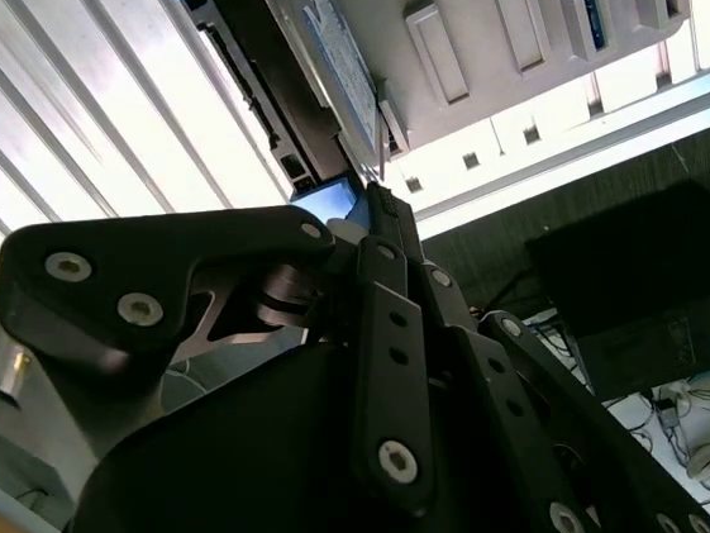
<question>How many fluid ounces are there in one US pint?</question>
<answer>There are 16 US fluid ounces in one US pint.</answer>
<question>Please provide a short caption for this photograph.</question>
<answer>Wrist-camera view of a robot at work</answer>
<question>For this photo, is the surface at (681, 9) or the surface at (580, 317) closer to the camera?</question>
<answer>The surface at (681, 9) is in front.</answer>
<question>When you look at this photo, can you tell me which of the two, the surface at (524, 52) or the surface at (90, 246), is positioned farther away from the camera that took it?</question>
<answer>The surface at (524, 52) is the more distant one.</answer>
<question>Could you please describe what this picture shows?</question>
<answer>A black mechanical gripper with silver screws reaches toward grey and dark equipment on a bright, ribbed surface, with a dark floor and some cables to the right.</answer>
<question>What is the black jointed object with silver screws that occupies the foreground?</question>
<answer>A robotic gripper</answer>
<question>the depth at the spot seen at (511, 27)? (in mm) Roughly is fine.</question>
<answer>About 261 mm from the camera.</answer>
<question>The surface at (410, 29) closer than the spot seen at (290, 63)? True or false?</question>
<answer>false</answer>
